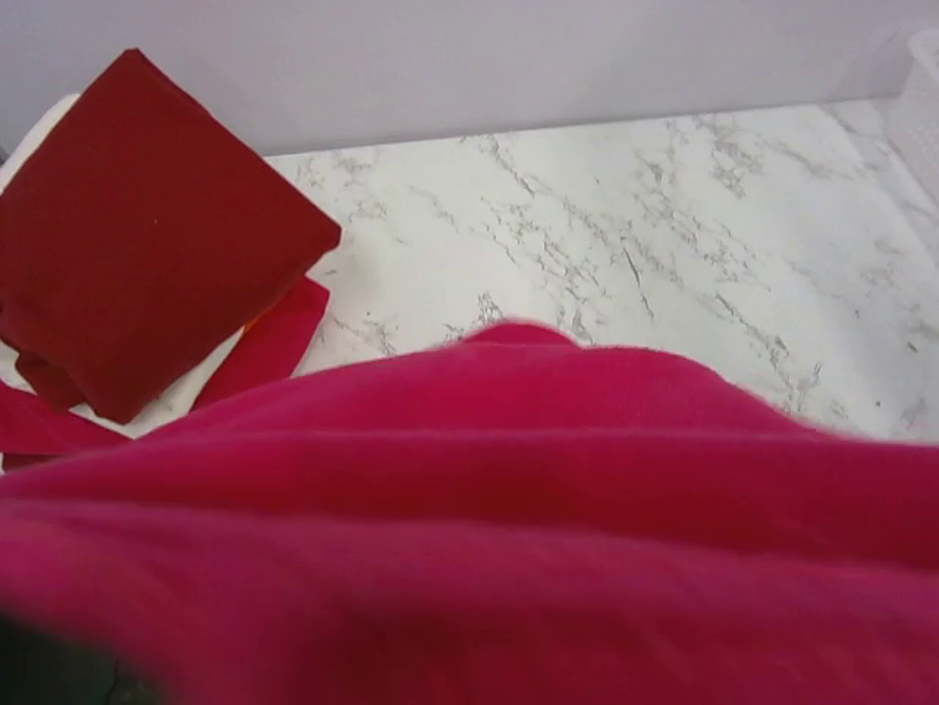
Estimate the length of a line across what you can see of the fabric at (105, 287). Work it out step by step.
Real span: about 21.4 cm
Endpoints: (27, 378), (235, 139)
Apparent span = sqrt((235 - 27)^2 + (378 - 139)^2) = 317 px
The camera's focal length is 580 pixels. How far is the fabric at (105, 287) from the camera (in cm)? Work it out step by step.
Distance = focal length * real span / apparent span = 580 * 21.4 / 317 = 39.2 cm
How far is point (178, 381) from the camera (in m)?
0.39
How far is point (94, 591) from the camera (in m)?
0.07
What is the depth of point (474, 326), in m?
0.53
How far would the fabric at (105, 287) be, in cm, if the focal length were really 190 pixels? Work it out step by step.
Distance = focal length * real span / apparent span = 190 * 21.4 / 317 = 12.8 cm
